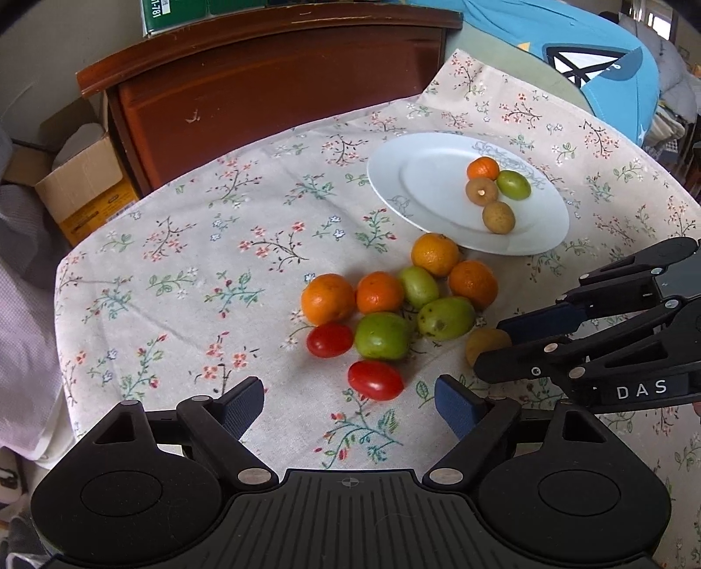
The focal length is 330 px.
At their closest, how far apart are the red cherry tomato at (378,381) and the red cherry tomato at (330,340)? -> roughly 13mm
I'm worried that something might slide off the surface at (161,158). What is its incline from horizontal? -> roughly 90°
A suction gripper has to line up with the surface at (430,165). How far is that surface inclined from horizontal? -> roughly 4°
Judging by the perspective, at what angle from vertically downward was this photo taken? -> roughly 39°
